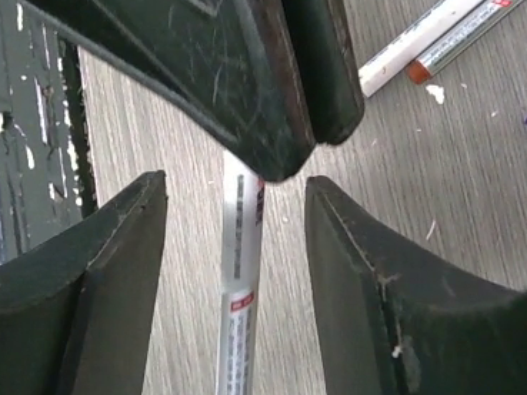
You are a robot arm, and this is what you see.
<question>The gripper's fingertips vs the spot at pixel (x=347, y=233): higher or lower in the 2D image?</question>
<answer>Higher.</answer>
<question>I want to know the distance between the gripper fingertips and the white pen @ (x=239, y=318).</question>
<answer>3.4cm.</answer>
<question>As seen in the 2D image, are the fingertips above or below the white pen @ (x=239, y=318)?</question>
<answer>Above.</answer>
